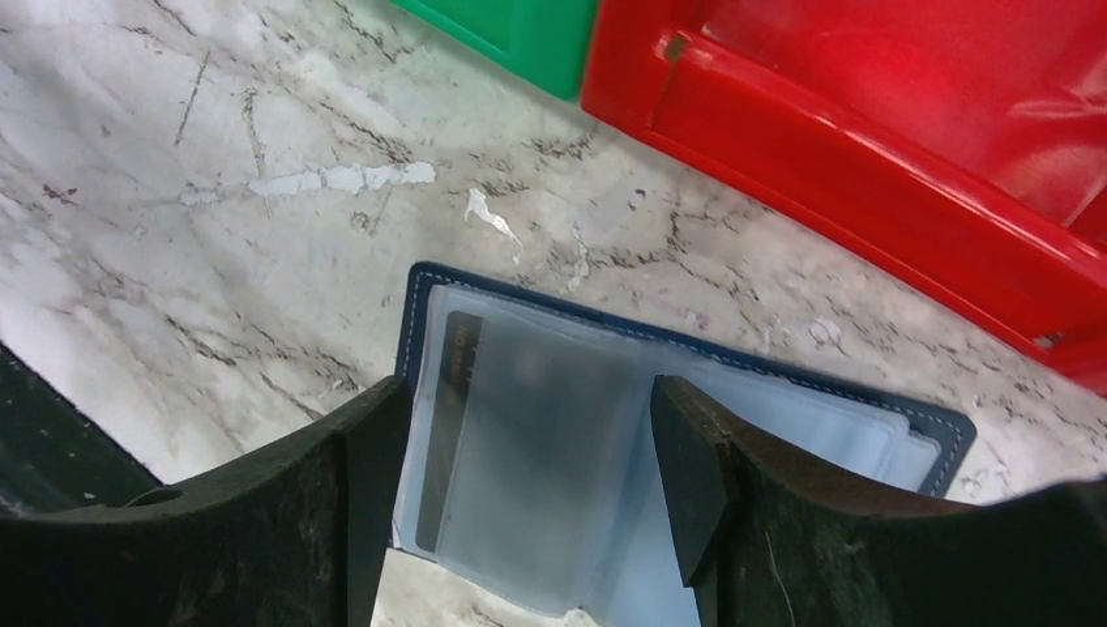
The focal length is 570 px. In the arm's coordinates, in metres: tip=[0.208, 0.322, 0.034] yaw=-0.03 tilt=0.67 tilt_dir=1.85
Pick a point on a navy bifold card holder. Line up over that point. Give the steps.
Navy bifold card holder: at (531, 510)
Going straight down, the gripper lands at: (543, 371)
Error right in the image ~ -0.005 m
Error up in the image ~ -0.046 m
Image right, in the arm's axes = (cos(yaw), sin(yaw)) = (cos(-0.03), sin(-0.03)) = (1.000, -0.030)
Image up, in the arm's axes = (-sin(yaw), cos(yaw)) = (0.030, 1.000)
Move = error right * image right + error up * image up = -0.005 * (1.000, -0.030) + (-0.046) * (0.030, 1.000) = (-0.006, -0.046) m
Goal = tip + move = (0.208, 0.322) + (-0.006, -0.046) = (0.202, 0.276) m
Distance to move = sqrt((-0.006)**2 + (-0.046)**2) = 0.046 m
Lined up to begin with (within 0.02 m)? 0.046 >= 0.02, so no
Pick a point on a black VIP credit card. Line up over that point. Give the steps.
Black VIP credit card: at (462, 323)
Going straight down, the gripper lands at: (543, 371)
Error right in the image ~ -0.024 m
Error up in the image ~ 0.012 m
Image right, in the arm's axes = (cos(yaw), sin(yaw)) = (cos(-0.03), sin(-0.03)) = (1.000, -0.030)
Image up, in the arm's axes = (-sin(yaw), cos(yaw)) = (0.030, 1.000)
Move = error right * image right + error up * image up = -0.024 * (1.000, -0.030) + 0.012 * (0.030, 1.000) = (-0.024, 0.013) m
Goal = tip + move = (0.208, 0.322) + (-0.024, 0.013) = (0.184, 0.335) m
Distance to move = sqrt((-0.024)**2 + 0.013**2) = 0.027 m
Lined up to begin with (within 0.02 m)? 0.027 >= 0.02, so no
